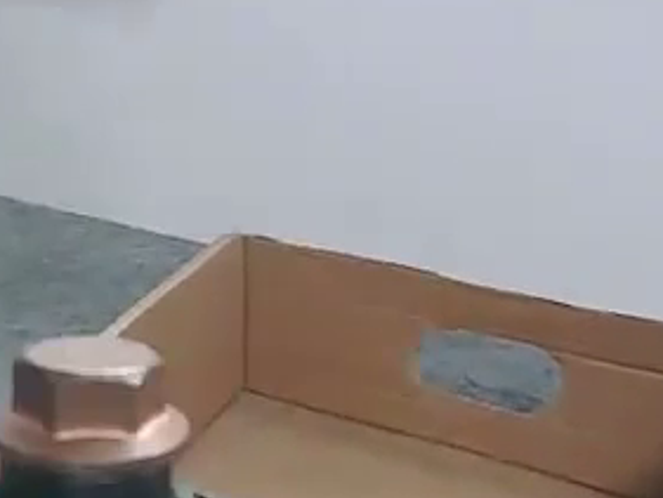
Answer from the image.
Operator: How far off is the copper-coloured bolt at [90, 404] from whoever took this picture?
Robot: Approximately 11 cm
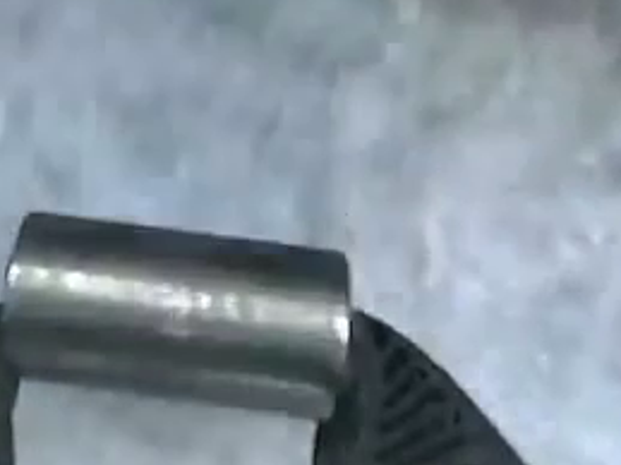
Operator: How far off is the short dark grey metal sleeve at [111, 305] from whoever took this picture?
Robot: Approximately 11 cm
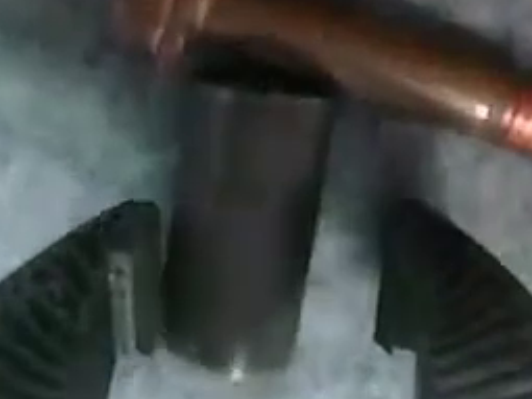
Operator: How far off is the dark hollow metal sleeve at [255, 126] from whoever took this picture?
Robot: Approximately 11 cm
